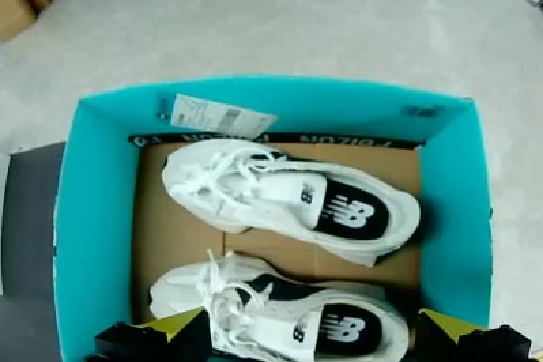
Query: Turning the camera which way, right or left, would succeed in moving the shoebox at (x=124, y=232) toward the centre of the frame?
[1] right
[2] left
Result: 2
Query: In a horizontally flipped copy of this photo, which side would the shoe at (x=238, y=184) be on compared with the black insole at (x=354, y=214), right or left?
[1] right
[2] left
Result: 1
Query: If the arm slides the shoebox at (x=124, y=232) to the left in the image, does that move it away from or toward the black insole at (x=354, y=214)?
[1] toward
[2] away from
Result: 2
